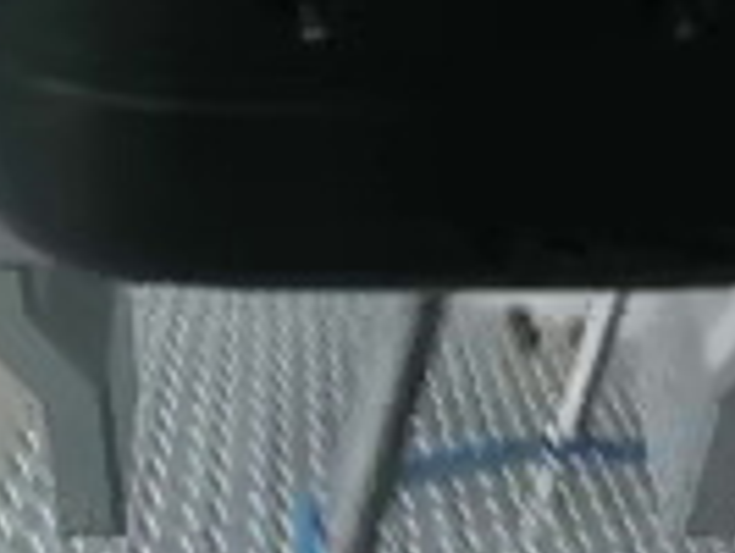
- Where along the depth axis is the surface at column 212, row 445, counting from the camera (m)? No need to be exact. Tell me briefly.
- Relative to the camera, the surface at column 212, row 445 sits at a depth of 0.54m.
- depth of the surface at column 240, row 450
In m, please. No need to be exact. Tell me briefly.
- From the lens, the surface at column 240, row 450 is about 0.54m away.
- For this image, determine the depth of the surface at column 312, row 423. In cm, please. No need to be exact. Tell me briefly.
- The depth of the surface at column 312, row 423 is 58cm.
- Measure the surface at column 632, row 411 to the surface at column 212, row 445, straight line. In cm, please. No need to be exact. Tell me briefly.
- Straight-line distance, the surface at column 632, row 411 to the surface at column 212, row 445: 21cm.
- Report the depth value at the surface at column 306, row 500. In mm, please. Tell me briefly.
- From the viewpoint of this photo, the surface at column 306, row 500 is 518mm away.
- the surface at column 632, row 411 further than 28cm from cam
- Yes
